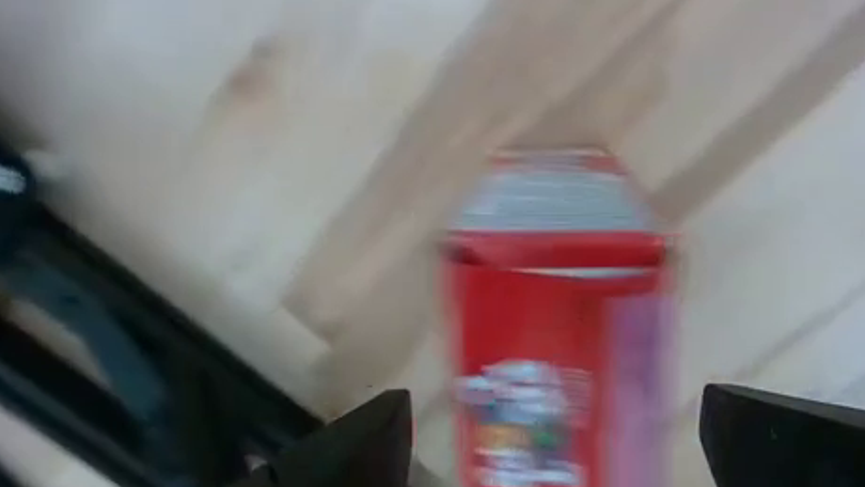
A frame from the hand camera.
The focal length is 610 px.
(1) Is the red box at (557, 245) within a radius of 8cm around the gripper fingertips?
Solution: Yes.
